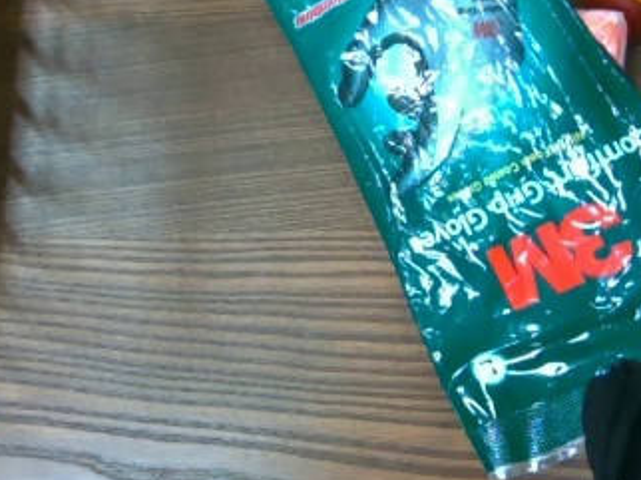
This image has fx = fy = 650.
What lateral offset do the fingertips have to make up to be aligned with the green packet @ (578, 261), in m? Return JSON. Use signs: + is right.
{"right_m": 0.120}
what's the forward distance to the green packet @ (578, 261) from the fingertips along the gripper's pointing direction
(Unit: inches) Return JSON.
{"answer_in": 6.1}
